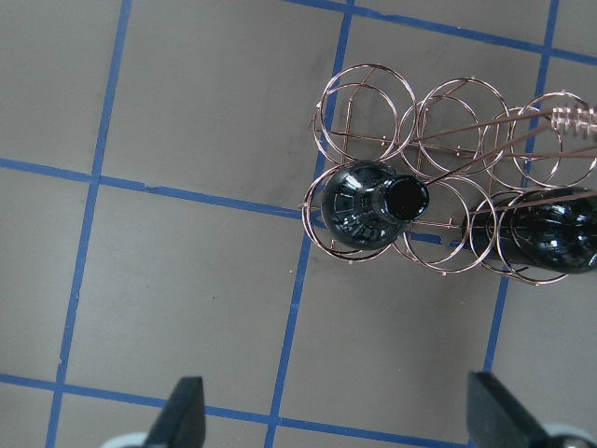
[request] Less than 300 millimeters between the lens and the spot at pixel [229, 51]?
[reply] No.
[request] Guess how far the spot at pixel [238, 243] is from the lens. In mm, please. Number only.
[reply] 488
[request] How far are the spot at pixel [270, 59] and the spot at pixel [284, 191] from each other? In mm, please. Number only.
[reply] 149
